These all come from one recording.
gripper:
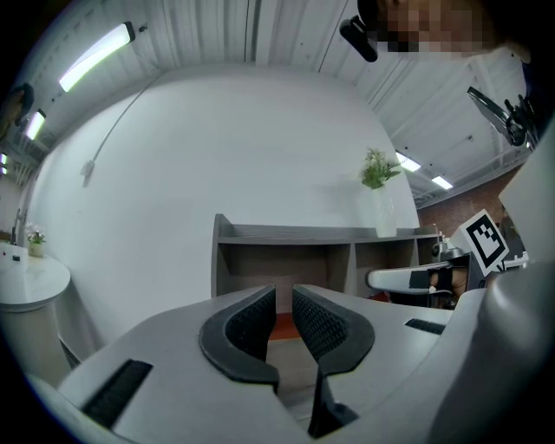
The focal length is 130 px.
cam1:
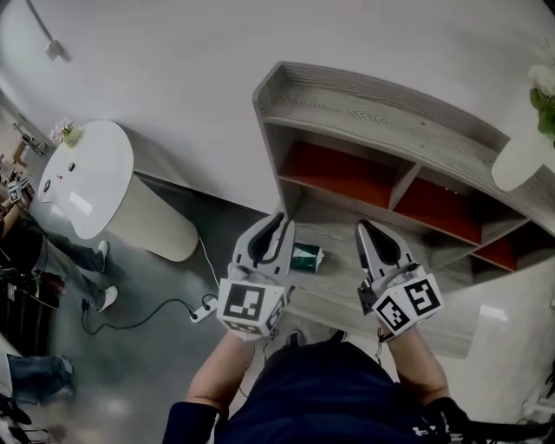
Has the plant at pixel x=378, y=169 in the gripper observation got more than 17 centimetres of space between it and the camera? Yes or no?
Yes.
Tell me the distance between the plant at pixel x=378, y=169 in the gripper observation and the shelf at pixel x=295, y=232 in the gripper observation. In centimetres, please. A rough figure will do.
It's about 35 centimetres.
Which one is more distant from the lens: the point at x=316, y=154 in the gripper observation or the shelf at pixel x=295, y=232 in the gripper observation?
My answer is the point at x=316, y=154 in the gripper observation.
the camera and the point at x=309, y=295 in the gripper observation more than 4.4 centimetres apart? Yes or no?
Yes.
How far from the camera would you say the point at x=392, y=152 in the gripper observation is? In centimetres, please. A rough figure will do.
Roughly 65 centimetres from the viewpoint.
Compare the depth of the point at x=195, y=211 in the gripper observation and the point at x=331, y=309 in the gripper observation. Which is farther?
The point at x=195, y=211 in the gripper observation sits farther back.
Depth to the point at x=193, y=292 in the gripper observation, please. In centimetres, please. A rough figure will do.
That's 32 centimetres.
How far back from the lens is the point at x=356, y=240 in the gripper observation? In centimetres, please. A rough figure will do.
Around 29 centimetres.
